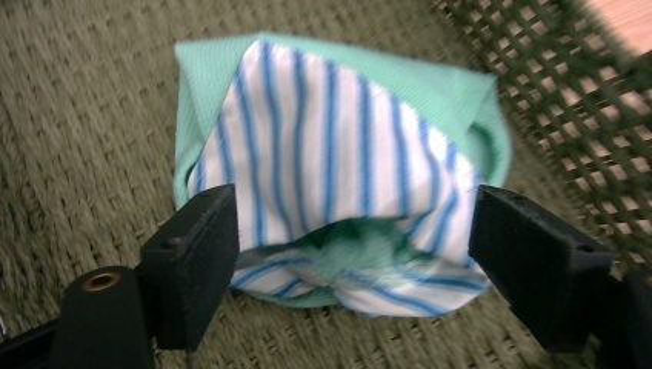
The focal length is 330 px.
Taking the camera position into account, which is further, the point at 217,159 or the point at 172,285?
the point at 217,159

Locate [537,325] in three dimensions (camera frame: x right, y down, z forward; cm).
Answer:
(4.5, 3.0, 7.1)

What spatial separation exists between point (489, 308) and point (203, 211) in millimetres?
153

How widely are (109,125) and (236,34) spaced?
0.087m

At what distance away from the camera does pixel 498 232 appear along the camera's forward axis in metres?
0.085

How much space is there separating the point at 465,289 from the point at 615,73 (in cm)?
10.9

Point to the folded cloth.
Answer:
[339, 162]

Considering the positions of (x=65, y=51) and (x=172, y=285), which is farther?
(x=65, y=51)

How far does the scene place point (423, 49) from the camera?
0.202m

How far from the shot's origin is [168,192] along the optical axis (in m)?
0.170

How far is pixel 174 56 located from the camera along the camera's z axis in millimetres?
190

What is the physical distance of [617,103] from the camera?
142mm

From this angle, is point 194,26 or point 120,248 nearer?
point 120,248

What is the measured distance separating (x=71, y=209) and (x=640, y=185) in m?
0.270

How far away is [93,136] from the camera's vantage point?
0.577 ft

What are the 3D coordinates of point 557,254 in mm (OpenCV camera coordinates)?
(46, 14, 66)

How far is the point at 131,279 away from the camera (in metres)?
0.063

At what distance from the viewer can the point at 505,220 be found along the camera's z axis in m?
0.083
